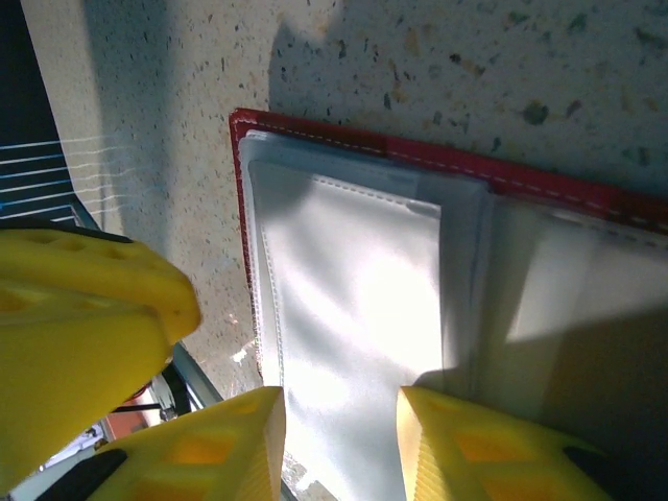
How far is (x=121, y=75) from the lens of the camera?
0.220 m

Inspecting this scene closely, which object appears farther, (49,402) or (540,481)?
(49,402)

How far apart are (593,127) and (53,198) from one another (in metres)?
0.684

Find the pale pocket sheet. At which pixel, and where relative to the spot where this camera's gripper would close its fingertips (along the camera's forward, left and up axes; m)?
(355, 292), offset (0.002, -0.003, 0.026)

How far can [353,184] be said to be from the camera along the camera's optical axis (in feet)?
0.275

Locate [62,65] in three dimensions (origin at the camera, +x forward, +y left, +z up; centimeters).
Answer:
(34.5, 23.3, 16.2)

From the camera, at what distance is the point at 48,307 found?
0.278 feet

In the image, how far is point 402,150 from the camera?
0.260ft

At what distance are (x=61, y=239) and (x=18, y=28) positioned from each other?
535 millimetres

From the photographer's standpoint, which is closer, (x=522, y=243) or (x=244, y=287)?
(x=522, y=243)

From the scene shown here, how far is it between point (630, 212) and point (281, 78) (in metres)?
0.087

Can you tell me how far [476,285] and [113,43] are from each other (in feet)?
0.771

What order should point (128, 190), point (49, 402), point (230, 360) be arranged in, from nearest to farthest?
point (49, 402)
point (230, 360)
point (128, 190)

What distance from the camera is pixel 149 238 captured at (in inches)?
10.83

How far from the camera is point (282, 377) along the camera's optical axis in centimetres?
13.9

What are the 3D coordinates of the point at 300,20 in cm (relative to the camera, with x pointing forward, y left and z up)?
(9.7, 0.8, 5.6)

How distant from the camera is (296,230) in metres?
0.104

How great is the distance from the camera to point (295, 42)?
100mm
